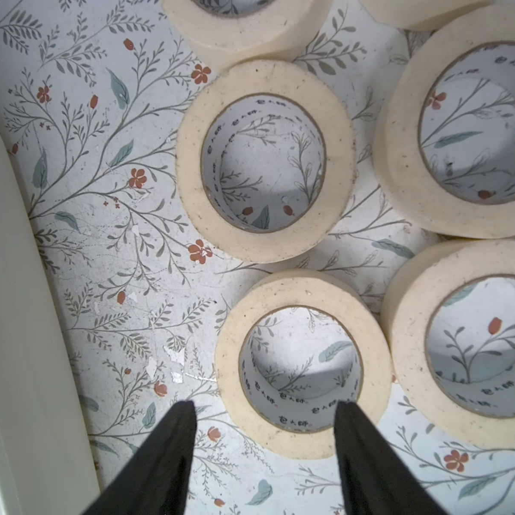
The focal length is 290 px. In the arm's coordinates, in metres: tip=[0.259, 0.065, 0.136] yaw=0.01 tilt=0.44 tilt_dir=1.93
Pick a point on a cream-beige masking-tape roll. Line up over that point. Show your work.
Cream-beige masking-tape roll: at (301, 355)
Where the gripper would land: (296, 313)
Error right in the picture: about 0.005 m
Error up in the picture: about -0.031 m
Picture right, in the arm's axes = (cos(yaw), sin(yaw)) = (cos(0.01), sin(0.01)) = (1.000, 0.010)
Picture up, in the arm's axes = (-sin(yaw), cos(yaw)) = (-0.010, 1.000)
Move = error right * picture right + error up * picture up = 0.005 * (1.000, 0.010) + (-0.031) * (-0.010, 1.000) = (0.005, -0.031) m
Goal = tip + move = (0.259, 0.065) + (0.005, -0.031) = (0.264, 0.034) m
Distance to move = sqrt(0.005^2 + (-0.031)^2) = 0.031 m
Lined up before moving (within 0.02 m)? 0.031 >= 0.02, so no
